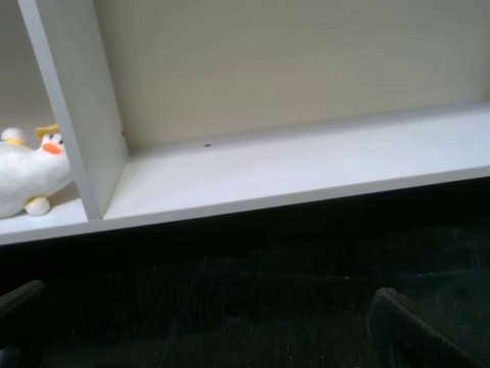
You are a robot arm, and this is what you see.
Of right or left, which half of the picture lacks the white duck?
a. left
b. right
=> b.
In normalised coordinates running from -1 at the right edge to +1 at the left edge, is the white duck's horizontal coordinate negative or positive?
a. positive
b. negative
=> a.
